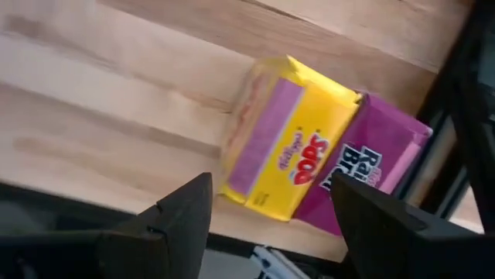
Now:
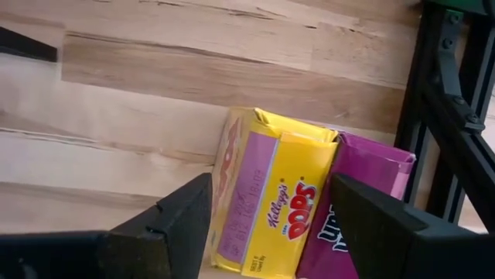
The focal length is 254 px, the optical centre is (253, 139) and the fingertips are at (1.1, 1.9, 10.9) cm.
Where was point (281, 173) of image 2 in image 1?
[300, 122]
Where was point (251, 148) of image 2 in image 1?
[277, 93]
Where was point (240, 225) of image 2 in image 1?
[252, 161]
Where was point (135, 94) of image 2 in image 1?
[166, 29]
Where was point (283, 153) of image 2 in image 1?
[306, 103]
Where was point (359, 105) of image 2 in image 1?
[385, 80]
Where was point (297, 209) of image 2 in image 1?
[307, 158]
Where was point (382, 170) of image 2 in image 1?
[396, 138]
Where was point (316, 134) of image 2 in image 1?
[341, 92]
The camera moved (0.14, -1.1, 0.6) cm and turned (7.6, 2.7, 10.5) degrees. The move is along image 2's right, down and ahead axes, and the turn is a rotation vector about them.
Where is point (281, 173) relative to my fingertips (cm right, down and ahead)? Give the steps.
Same point in image 1: (300, 122)
Lens distortion: small
Without the rotation = (300, 122) rotated by (-7.6, -2.7, -10.5) degrees = (287, 148)
Parallax in y = 148 - 173 = -25 px
Pixels from centre = 148 - 139 = 9 px
Depth = (focal length · move down - pixels from centre · move ahead) / parallax = (254 · (-1.1) - 9 · 0.6) / (-25) = (-279.4 - 5.4) / (-25) = -284.8 / (-25) = 11.4 cm
Right of the camera = (x - centre x) · depth / focal length = (281 - 253) · 11.4 / 254 = 1.3 cm
Down from the camera = (y - centre y) · depth / focal length = (173 - 139) · 11.4 / 254 = 1.5 cm
Offset = (right, down, depth) - fingertips = (1.3, 1.5, 11.4) - (1.1, 1.9, 10.9) = (0.2, -0.4, 0.5) cm
Would the fingertips close on that exact spot? maybe
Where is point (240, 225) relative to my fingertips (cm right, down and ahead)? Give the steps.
Same point in image 1: (252, 161)
Lens distortion: small
Without the rotation = (252, 161) rotated by (-7.6, -2.7, -10.5) degrees = (247, 196)
Parallax in y = 196 - 225 = -29 px
Pixels from centre = 196 - 139 = 57 px
Depth = (focal length · move down - pixels from centre · move ahead) / parallax = (254 · (-1.1) - 57 · 0.6) / (-29) = (-279.4 - 34.2) / (-29) = -313.6 / (-29) = 10.8 cm
Right of the camera = (x - centre x) · depth / focal length = (240 - 253) · 10.8 / 254 = -0.6 cm
Down from the camera = (y - centre y) · depth / focal length = (225 - 139) · 10.8 / 254 = 3.7 cm
Offset = (right, down, depth) - fingertips = (-0.6, 3.7, 10.8) - (1.1, 1.9, 10.9) = (-1.7, 1.8, -0.1) cm
Would the fingertips close on that exact spot? maybe
